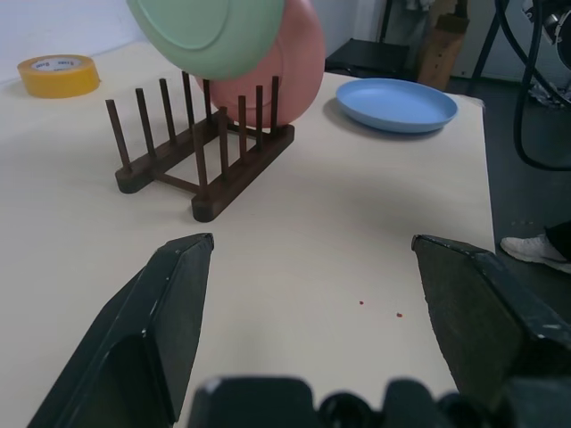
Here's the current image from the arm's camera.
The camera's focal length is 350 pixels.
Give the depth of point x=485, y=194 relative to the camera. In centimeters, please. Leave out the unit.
39.0
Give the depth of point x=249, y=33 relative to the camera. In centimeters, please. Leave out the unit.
29.2
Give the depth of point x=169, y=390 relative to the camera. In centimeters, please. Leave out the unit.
6.7
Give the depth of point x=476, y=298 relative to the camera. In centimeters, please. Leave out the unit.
7.2
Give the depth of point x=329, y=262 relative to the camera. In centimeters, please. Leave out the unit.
29.4
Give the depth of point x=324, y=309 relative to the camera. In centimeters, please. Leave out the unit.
25.5
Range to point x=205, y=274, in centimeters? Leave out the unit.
9.7
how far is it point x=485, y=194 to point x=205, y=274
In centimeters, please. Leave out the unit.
38.4
